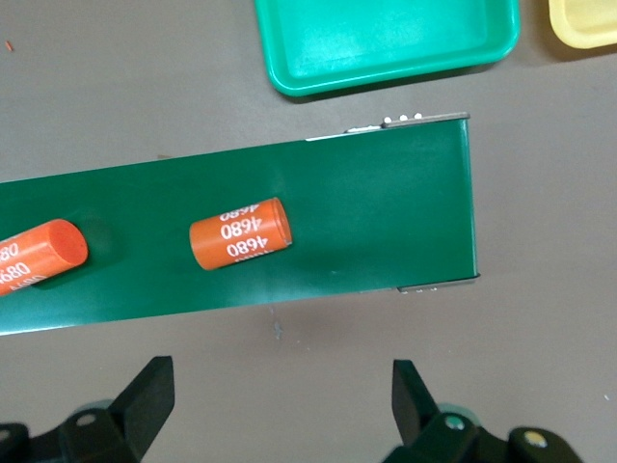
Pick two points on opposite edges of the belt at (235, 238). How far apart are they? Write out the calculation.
Physical size ≈ 14.5 cm
Endpoints: (225, 152), (243, 305)
Apparent size = √((243 - 225)² + (305 - 152)²) = 154 px
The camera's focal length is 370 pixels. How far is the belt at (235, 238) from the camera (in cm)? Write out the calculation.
Depth = focal length × physical size / apparent size = 370 × 14.5 / 154 = 34.8 cm
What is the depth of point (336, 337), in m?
0.444
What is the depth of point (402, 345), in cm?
44.5
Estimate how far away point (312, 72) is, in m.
0.394
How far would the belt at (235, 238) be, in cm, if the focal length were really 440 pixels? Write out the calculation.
Depth = focal length × physical size / apparent size = 440 × 14.5 / 154 = 41.4 cm
